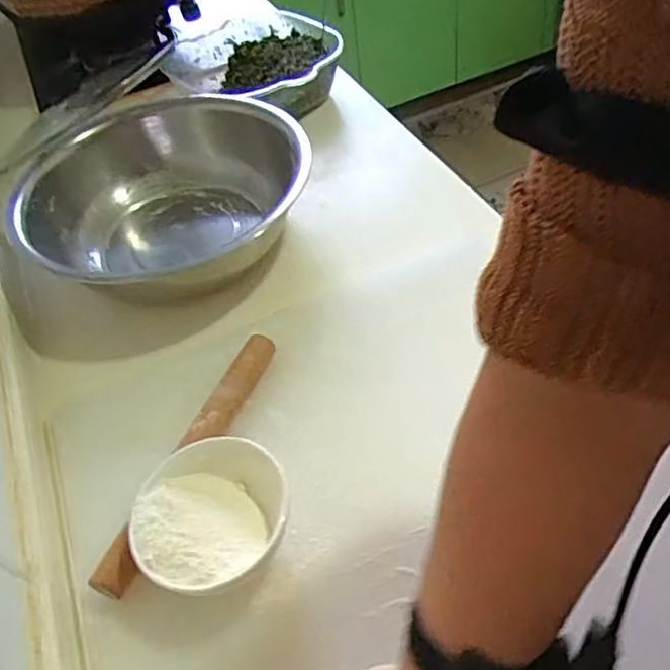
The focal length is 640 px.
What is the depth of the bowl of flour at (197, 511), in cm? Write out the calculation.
Endpoints: (211, 437), (211, 594)
Real span: about 11.6 cm
Span in the image = 594 - 437 = 157 px
Depth = focal length * real span / span in the image = 640 * 11.6 / 157 = 47.3 cm
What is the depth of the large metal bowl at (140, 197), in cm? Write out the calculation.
Endpoints: (10, 197), (299, 197)
Real span: about 34.8 cm
Span in the image = 299 - 10 = 289 px
Depth = focal length * real span / span in the image = 640 * 34.8 / 289 = 77.1 cm
